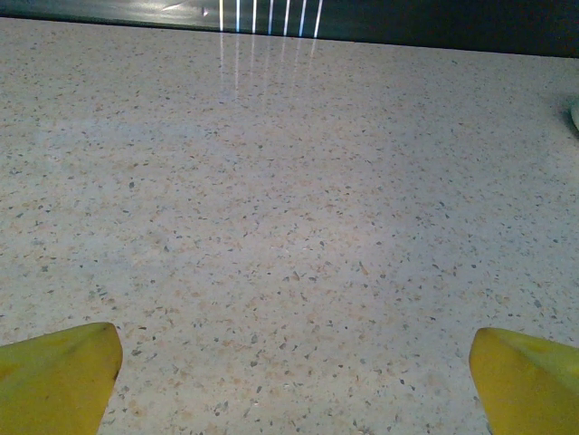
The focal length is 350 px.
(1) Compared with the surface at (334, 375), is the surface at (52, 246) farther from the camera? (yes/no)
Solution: Yes.
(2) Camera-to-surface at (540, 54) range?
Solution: Roughly 49.3 cm.
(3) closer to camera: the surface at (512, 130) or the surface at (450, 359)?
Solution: The surface at (450, 359).
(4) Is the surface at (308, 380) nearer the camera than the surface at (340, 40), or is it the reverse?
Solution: The surface at (308, 380).
